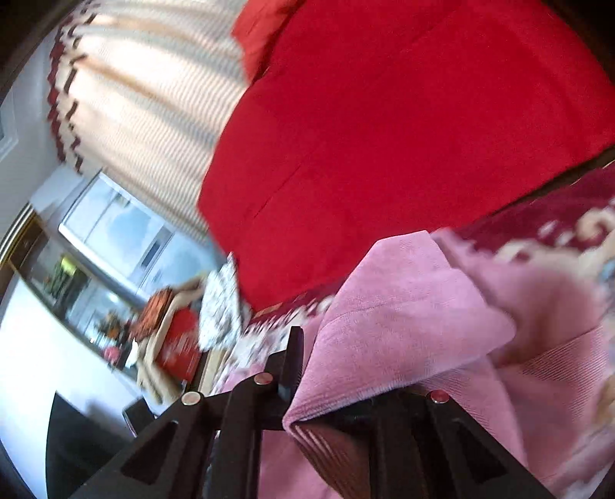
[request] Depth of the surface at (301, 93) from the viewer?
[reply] The camera is 14.8 in from the surface at (301, 93).
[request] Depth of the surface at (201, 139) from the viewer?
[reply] The camera is 32.7 in from the surface at (201, 139).
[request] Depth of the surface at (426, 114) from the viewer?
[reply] The camera is 9.9 in from the surface at (426, 114).
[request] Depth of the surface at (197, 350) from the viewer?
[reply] The camera is 34.5 in from the surface at (197, 350).
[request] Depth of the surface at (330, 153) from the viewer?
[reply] The camera is 15.7 in from the surface at (330, 153).
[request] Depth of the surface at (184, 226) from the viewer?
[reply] The camera is 51.7 in from the surface at (184, 226).
